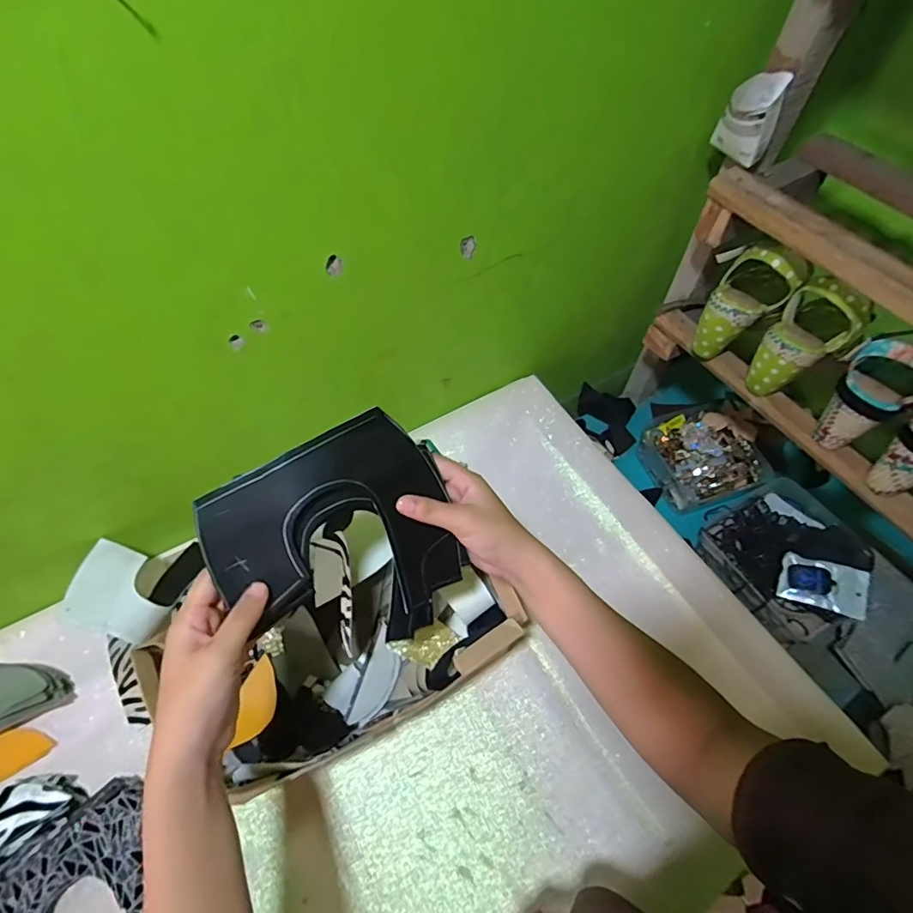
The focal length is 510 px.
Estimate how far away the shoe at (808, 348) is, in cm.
59.4
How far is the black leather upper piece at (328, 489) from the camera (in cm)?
39.2
